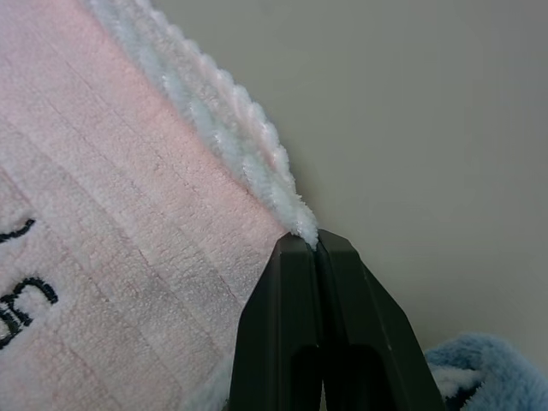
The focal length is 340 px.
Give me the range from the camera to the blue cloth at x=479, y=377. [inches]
approximately 3.0 in
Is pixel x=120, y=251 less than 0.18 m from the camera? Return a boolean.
true
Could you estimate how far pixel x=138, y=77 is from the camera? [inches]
approximately 4.2 in
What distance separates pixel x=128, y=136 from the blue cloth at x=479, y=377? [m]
approximately 0.112 m
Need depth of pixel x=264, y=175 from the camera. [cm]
approximately 9.6 cm
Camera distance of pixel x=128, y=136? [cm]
approximately 10.3 cm
